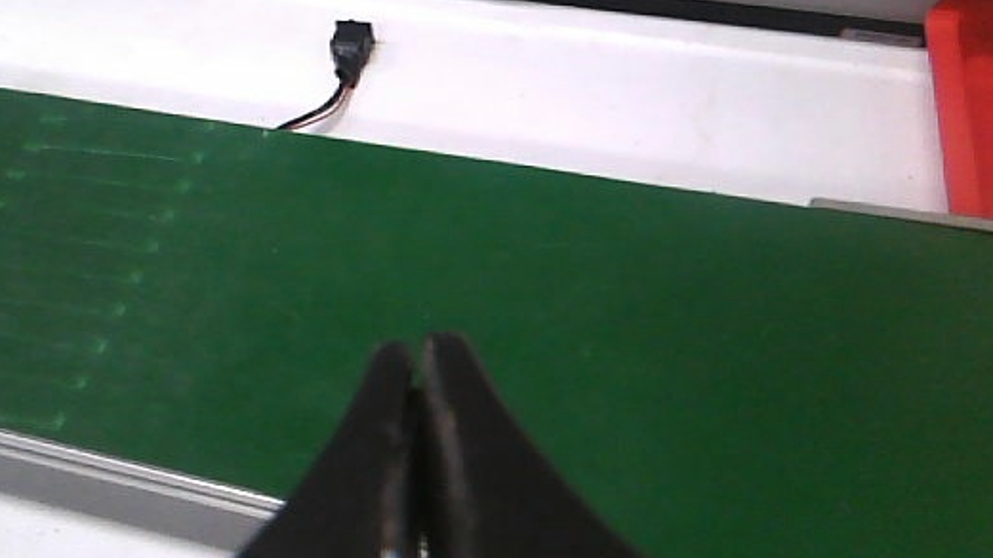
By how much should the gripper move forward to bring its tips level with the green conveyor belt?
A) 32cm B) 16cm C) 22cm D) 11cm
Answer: B)
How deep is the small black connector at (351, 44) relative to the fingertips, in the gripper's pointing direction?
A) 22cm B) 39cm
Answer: B)
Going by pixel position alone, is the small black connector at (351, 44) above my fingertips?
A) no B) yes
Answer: B)
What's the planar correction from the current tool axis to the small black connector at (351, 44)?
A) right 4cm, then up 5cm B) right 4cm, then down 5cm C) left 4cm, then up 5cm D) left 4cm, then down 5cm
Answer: D)
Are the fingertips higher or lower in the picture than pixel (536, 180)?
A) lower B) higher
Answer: A)
